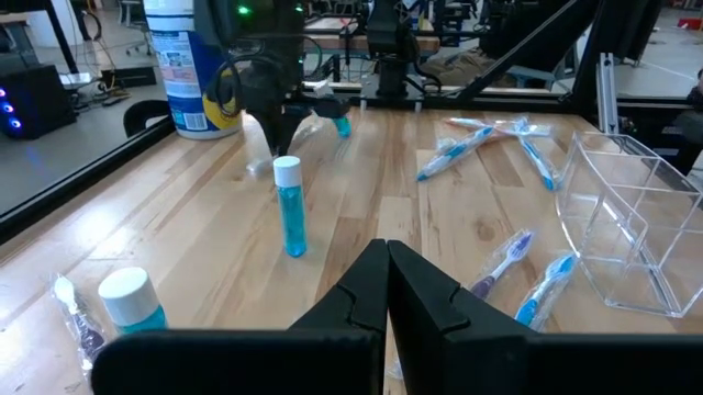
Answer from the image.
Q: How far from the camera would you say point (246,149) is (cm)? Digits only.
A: 56.3
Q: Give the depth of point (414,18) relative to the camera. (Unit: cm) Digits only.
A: 71.6
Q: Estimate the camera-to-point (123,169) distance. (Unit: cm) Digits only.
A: 51.0
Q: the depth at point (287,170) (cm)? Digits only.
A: 30.5
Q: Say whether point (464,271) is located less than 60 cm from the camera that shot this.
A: yes
